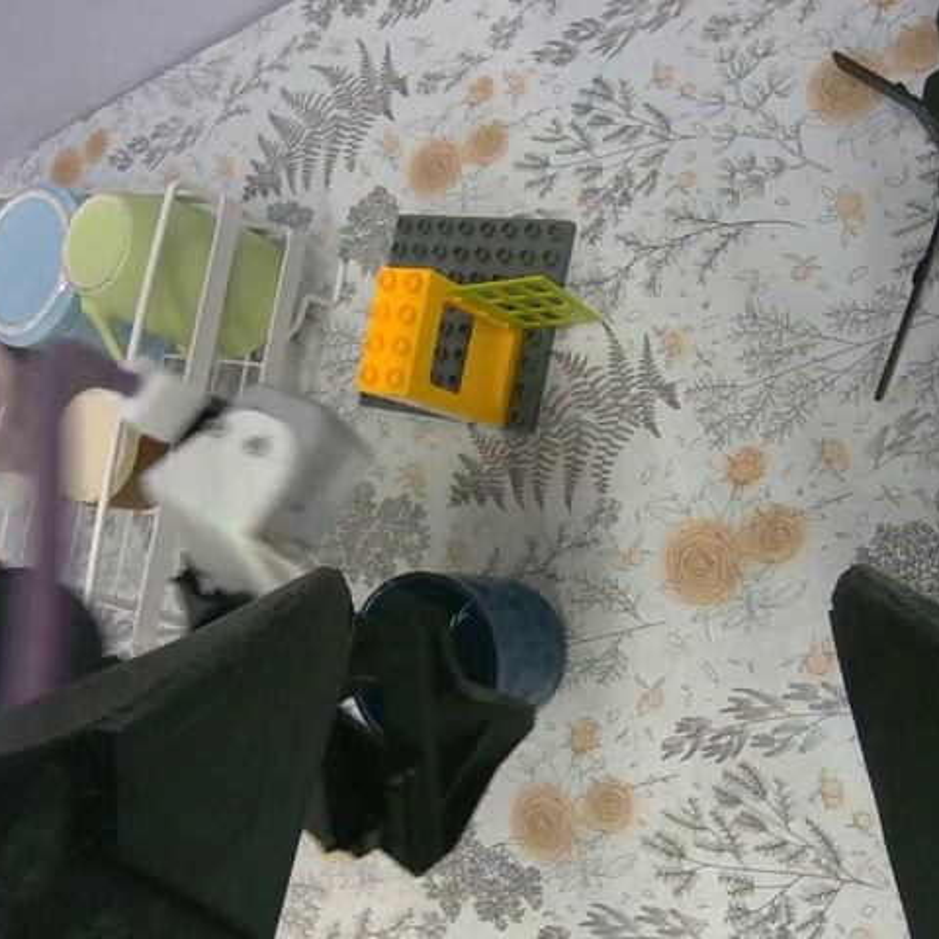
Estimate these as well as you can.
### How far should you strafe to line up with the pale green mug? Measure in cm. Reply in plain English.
Approximately 26 centimetres left.

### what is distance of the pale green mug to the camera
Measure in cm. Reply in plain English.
That's 45 centimetres.

